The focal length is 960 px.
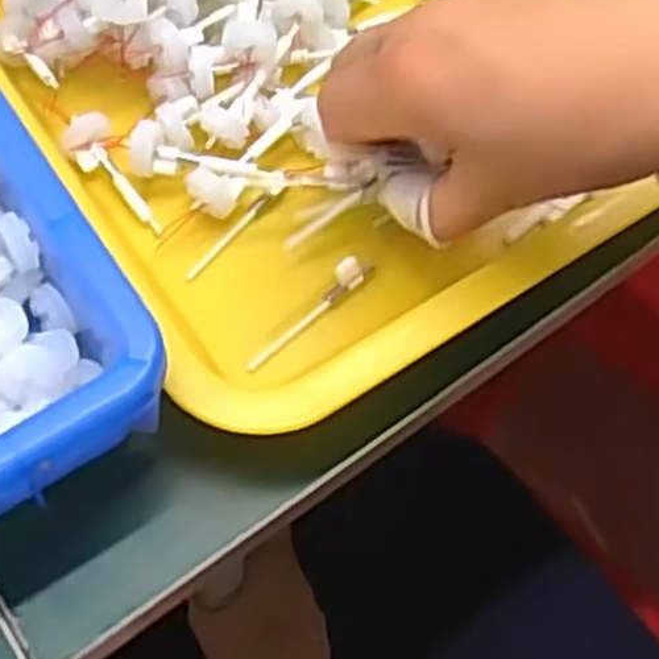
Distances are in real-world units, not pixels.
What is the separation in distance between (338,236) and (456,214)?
0.186ft

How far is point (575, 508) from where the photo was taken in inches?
43.39

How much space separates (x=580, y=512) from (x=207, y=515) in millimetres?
858

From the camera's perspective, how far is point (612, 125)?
26.8cm

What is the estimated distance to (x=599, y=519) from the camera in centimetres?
109.9

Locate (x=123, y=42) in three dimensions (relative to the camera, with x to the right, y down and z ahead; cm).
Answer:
(-8.0, -11.1, 36.0)

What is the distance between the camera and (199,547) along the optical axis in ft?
1.013

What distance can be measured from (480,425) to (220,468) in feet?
1.788

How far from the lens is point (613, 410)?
1.027 m

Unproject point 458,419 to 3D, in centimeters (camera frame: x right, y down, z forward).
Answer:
(10.7, 7.3, 83.7)

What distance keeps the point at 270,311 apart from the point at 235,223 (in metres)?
0.038

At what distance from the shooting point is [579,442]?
1065mm

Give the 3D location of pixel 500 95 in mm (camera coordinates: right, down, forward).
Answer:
(49, -68, 276)

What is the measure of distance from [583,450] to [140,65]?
31.94 inches

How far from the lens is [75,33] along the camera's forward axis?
0.358 m

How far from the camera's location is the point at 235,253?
353 mm

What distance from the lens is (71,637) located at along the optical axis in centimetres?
28.9

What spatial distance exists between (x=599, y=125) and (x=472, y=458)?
35.7cm
